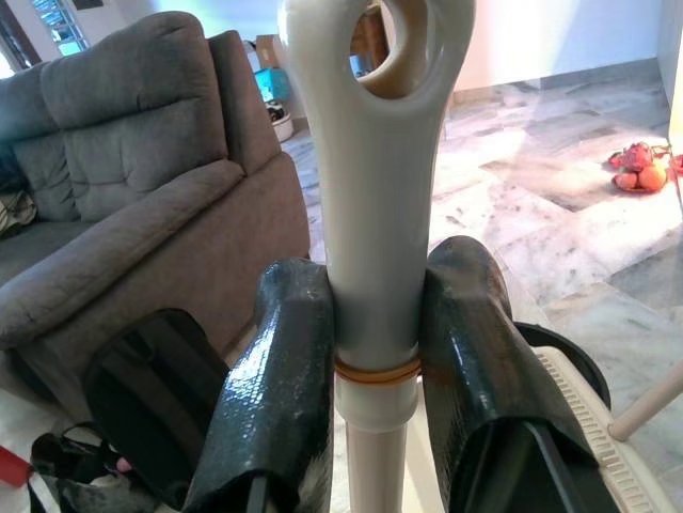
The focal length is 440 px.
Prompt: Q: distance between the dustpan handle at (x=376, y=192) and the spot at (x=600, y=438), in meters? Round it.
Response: approximately 0.50 m

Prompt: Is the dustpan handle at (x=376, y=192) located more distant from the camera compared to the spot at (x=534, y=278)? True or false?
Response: false

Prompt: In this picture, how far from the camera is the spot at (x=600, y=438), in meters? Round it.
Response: approximately 0.44 m

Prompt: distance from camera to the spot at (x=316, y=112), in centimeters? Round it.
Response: approximately 7 cm

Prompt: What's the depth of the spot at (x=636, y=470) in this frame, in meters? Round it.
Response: approximately 0.42 m

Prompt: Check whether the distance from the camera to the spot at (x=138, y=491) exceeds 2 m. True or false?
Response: false

